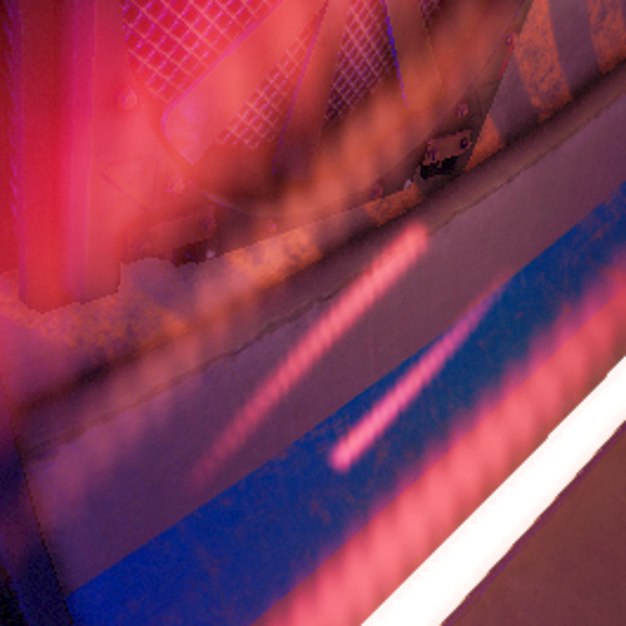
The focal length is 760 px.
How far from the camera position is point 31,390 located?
283 inches

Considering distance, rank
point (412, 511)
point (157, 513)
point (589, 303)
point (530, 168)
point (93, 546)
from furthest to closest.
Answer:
point (589, 303) > point (530, 168) > point (412, 511) > point (157, 513) > point (93, 546)

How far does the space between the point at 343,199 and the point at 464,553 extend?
5756mm

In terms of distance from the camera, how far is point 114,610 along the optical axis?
772 cm

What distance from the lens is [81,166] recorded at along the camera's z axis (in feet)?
17.1

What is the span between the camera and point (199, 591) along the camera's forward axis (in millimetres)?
8363

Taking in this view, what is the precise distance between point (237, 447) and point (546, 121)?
289 inches

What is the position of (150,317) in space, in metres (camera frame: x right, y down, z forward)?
(-1.63, 0.08, 7.92)

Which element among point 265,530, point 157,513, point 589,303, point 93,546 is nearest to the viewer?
point 93,546

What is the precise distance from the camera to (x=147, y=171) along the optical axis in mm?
5618

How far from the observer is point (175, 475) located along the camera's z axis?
804cm

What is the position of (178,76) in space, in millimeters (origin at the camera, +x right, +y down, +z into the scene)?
(-1028, -1839, 6229)

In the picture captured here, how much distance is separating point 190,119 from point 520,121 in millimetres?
7191

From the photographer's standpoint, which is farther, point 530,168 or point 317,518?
point 530,168

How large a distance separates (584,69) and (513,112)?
194 cm

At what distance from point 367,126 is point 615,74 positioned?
6.73m

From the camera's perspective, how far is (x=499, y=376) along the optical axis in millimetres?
11562

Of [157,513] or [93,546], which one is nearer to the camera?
[93,546]

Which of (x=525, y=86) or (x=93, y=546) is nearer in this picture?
(x=93, y=546)

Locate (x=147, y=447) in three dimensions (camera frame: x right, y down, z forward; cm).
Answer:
(-163, 138, 770)

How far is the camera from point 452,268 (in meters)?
10.7

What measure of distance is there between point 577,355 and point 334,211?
643 centimetres

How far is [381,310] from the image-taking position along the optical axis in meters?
9.83
